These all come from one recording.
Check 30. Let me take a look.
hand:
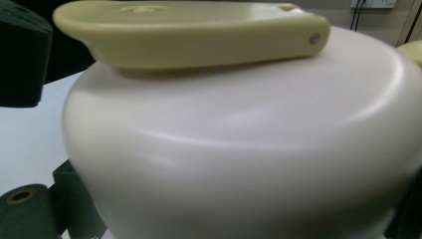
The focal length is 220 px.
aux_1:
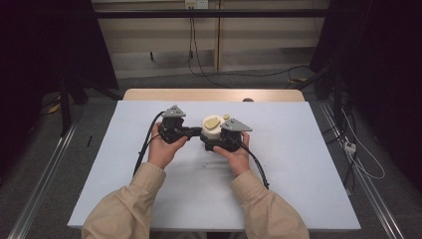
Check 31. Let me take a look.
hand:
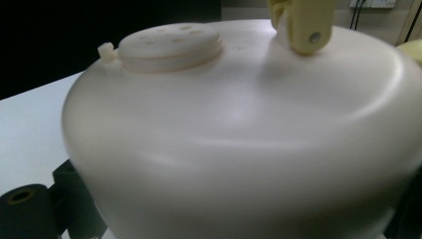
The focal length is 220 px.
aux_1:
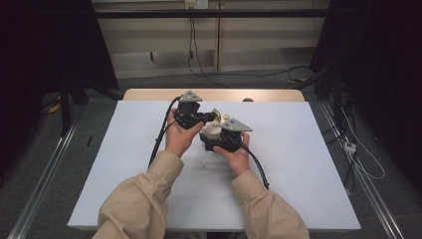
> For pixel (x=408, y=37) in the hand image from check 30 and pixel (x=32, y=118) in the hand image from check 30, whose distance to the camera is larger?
pixel (x=408, y=37) in the hand image from check 30
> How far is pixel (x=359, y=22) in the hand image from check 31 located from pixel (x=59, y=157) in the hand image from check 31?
approx. 130 cm
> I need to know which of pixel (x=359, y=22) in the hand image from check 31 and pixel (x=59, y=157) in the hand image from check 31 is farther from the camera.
pixel (x=359, y=22) in the hand image from check 31
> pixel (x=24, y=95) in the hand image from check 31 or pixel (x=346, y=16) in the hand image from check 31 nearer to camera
pixel (x=24, y=95) in the hand image from check 31
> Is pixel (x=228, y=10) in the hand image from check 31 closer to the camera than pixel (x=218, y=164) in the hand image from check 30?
nope
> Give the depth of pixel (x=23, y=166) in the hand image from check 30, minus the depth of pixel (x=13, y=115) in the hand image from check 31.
-8 cm
